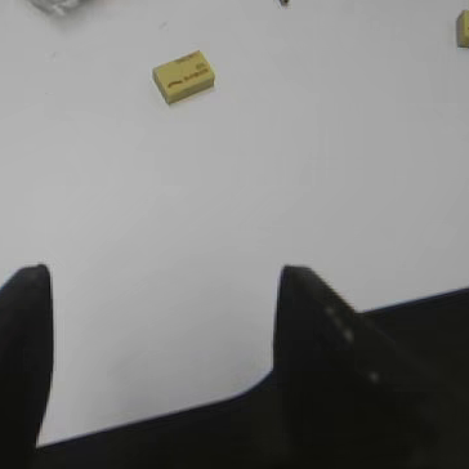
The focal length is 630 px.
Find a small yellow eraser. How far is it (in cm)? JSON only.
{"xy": [187, 75], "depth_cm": 37.3}
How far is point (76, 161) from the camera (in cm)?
35.9
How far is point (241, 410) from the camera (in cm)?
30.3
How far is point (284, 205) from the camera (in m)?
0.350
